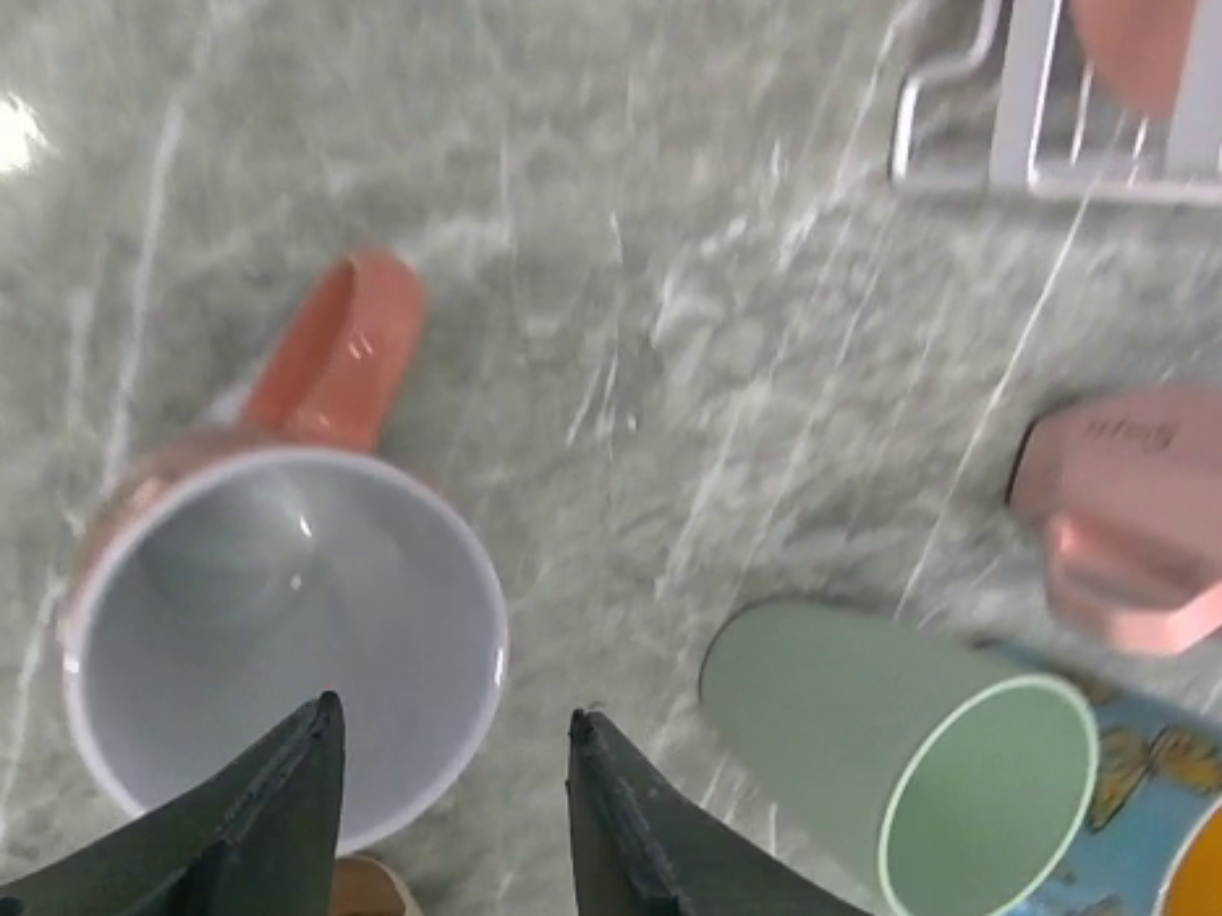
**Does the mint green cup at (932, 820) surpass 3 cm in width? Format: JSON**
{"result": true}

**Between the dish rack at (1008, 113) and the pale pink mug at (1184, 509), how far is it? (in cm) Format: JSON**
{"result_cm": 13.2}

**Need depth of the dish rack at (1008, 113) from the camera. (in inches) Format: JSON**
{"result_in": 10.9}

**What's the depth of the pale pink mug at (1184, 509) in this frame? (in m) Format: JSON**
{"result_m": 0.313}

